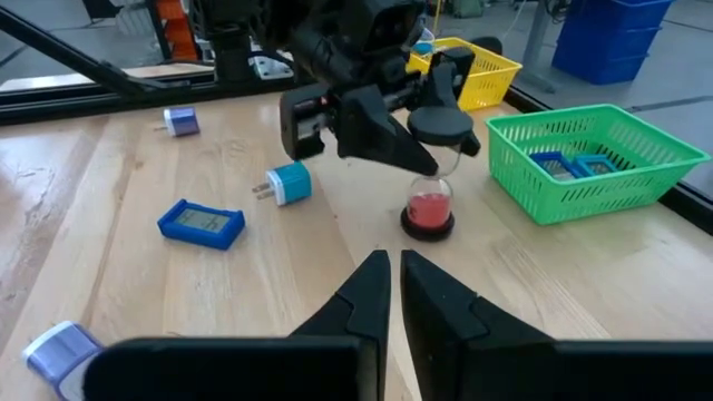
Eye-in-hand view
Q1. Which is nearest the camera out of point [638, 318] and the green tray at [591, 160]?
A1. Point [638, 318].

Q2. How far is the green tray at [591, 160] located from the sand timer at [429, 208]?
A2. Around 20.4 cm.

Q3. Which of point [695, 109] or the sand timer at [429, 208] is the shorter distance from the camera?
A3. The sand timer at [429, 208].

